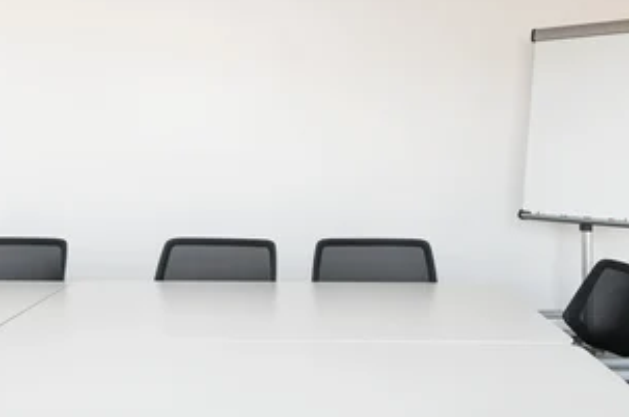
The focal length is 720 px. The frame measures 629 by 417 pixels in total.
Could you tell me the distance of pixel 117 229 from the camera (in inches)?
211

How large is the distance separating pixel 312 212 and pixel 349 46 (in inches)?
50.0

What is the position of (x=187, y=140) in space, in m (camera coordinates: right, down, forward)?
(-0.95, -0.52, 5.34)

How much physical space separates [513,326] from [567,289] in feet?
9.93

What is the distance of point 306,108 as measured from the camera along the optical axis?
17.5ft

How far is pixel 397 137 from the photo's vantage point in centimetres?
539

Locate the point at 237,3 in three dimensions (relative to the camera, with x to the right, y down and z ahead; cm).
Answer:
(-58, -154, 527)

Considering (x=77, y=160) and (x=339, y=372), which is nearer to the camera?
(x=339, y=372)

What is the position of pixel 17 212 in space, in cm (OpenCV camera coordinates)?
(-224, 3, 533)

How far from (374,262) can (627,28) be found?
7.77 ft

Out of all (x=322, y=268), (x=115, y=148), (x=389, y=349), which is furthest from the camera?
(x=115, y=148)

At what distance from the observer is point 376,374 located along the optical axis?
2071 mm

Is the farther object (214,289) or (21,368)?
(214,289)

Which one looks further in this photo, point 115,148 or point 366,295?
point 115,148

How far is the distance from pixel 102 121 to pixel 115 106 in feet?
0.48

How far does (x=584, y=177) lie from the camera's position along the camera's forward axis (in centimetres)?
481

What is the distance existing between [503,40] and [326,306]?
3.21m

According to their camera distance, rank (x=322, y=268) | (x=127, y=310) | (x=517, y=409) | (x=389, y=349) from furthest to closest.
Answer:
1. (x=322, y=268)
2. (x=127, y=310)
3. (x=389, y=349)
4. (x=517, y=409)

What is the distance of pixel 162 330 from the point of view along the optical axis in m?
2.52

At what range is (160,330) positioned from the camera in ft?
8.27

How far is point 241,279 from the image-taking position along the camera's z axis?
142 inches

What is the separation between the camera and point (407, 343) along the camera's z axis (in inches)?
95.1

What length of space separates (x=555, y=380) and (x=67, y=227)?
416cm
